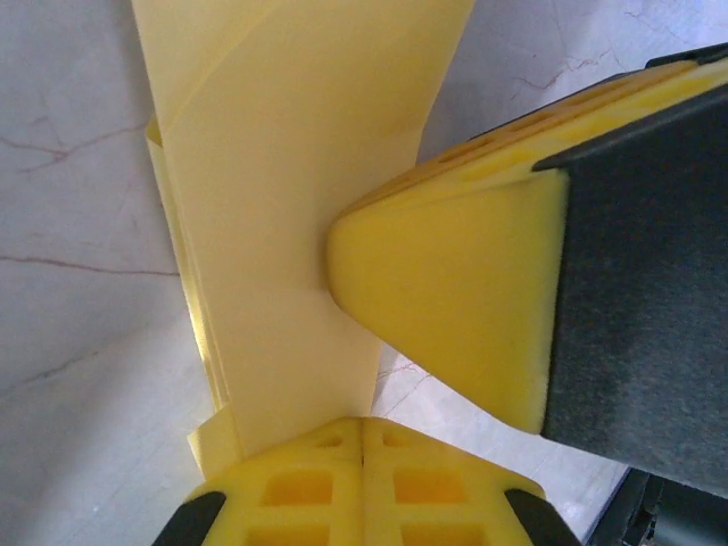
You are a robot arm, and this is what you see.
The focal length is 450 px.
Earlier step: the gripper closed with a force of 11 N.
Give the depth of the surface at column 342, row 476 relative to the camera. Use a full sentence.
Answer: From where the picture was taken, the surface at column 342, row 476 is about 2.7 in away.
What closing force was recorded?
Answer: 11 N
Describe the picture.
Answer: Yellow gripper fingers with black parts are seen around a folded, pale yellow paper-like strip on a pale marbled surface.
What's the camera's distance to the paper at column 296, row 171? Use a full sentence.
Answer: The depth at the paper at column 296, row 171 is 2.7 in.
In the actual world, the surface at column 215, row 160 is how far from the surface at column 139, row 415? Use a full sentence.
Answer: The estimated distance from the surface at column 139, row 415 to the surface at column 215, row 160 is 1.5 in.
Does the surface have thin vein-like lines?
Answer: Yes, thin reddish and grey lines run across the pale surface.
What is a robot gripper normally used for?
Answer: It is used for grasping and moving objects.
From the camera, how far is the surface at column 139, row 415? Use a full sentence.
Answer: The depth at the surface at column 139, row 415 is 2.4 in.
